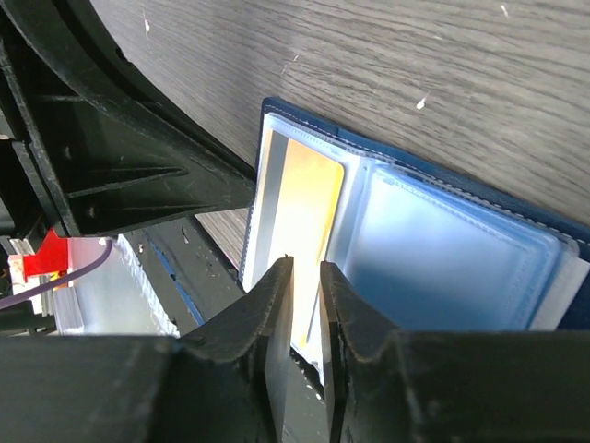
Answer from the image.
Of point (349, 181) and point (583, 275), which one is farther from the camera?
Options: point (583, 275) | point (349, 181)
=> point (349, 181)
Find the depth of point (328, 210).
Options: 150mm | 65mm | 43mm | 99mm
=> 150mm
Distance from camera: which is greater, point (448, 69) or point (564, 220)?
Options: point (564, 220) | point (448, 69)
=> point (448, 69)
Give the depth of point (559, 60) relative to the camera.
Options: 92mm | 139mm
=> 92mm
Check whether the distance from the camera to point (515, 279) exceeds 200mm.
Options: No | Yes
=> No
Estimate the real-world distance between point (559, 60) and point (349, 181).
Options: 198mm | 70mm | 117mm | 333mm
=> 70mm
